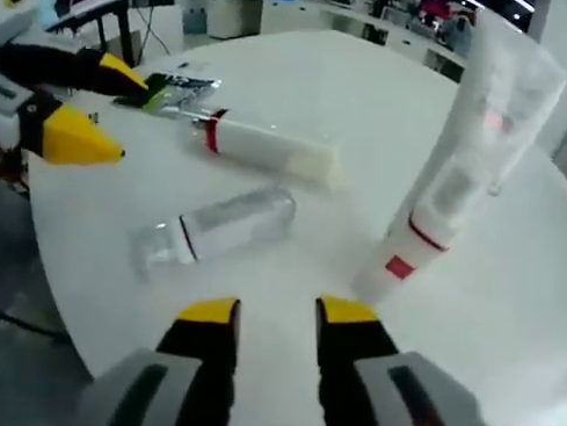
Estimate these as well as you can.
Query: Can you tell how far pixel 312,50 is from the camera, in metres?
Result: 0.541 metres
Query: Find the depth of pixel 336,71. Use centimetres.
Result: 45.0 centimetres
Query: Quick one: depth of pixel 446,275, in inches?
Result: 7.3 inches
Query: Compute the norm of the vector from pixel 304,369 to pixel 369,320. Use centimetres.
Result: 7.4 centimetres
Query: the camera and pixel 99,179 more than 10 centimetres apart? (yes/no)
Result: Yes
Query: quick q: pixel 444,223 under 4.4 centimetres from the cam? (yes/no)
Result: No
